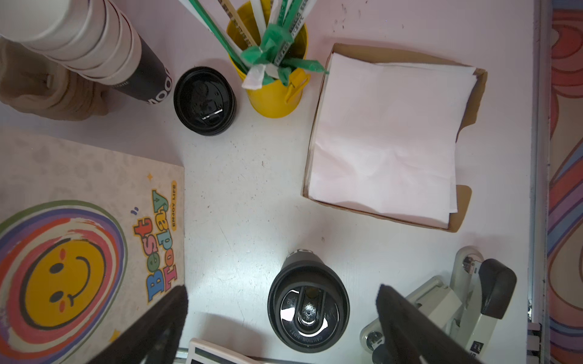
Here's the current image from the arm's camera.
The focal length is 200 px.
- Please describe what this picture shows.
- The picture shows a pale tabletop seen from above, holding cups, a black lid, a yellow container of straws or sticks, an open cardboard box of white sheets and a colourful printed panel, with dark gripper fingers at the lower edge.
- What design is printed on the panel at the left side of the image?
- It bears a yellow smiling face surrounded by colourful swirling bands, with multicoloured lettering beside it.
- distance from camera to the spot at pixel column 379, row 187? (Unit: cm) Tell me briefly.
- Measured from the camera, the spot at pixel column 379, row 187 is 29.2 cm away.
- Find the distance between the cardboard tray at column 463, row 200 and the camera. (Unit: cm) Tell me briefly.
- The camera is separated from the cardboard tray at column 463, row 200 by 27.5 cm.
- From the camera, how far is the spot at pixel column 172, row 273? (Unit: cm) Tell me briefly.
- From the lens, the spot at pixel column 172, row 273 is about 30.3 cm away.
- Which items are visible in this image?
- Stacked cups, black lids, yellow container, cardboard box, white sheets, printed panel, gripper fingers
